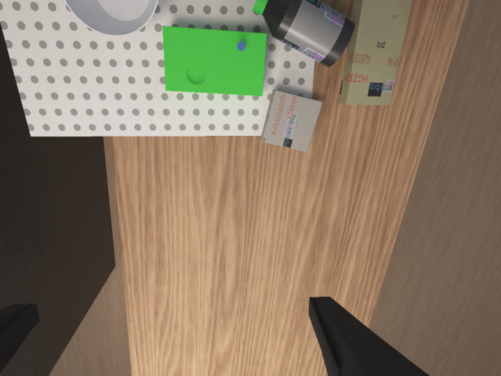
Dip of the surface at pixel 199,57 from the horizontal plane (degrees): 0°
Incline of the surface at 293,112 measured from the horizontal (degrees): 0°
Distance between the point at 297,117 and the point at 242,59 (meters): 0.112 m
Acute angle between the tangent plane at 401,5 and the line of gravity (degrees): 69°
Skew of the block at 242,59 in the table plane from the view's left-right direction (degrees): 3°
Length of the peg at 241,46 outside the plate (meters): 0.008 m
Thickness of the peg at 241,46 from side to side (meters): 0.011 m
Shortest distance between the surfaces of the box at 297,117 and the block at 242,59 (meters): 0.017 m
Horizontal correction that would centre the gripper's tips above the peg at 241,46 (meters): 0.114 m
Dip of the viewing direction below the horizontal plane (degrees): 68°
